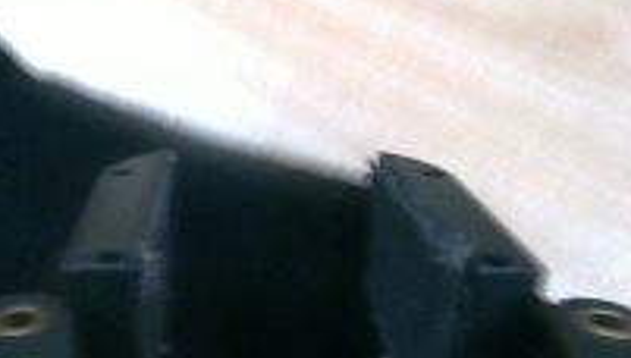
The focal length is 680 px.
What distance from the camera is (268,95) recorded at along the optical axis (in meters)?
0.165

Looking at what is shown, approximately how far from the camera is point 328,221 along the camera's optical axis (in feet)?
0.466

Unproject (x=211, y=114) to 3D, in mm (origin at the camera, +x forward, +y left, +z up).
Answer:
(160, 25, 15)

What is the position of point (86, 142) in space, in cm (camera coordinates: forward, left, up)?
(14.7, 5.1, 0.8)

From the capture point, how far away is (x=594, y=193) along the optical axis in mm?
168

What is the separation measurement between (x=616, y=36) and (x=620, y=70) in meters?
0.012

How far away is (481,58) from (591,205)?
0.147 ft

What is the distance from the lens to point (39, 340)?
2.49 inches

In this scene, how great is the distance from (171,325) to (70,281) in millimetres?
50

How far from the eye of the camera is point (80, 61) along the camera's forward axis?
0.528 feet

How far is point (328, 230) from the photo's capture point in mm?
140

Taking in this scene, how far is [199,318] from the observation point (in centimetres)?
12.1

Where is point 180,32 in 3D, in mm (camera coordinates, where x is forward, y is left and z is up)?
(170, 34, 37)

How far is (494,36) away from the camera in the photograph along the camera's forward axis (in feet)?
0.613

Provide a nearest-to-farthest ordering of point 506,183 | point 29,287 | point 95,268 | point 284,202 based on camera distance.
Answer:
1. point 95,268
2. point 29,287
3. point 284,202
4. point 506,183

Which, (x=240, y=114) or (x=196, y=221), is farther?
(x=240, y=114)

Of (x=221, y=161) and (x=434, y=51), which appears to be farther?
(x=434, y=51)

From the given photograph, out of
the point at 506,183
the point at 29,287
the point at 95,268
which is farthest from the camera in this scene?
the point at 506,183

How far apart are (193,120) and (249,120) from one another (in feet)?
0.044

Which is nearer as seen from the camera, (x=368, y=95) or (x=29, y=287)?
(x=29, y=287)

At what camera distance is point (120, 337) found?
0.072m

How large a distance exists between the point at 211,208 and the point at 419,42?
0.075 m

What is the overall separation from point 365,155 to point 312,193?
2.0cm
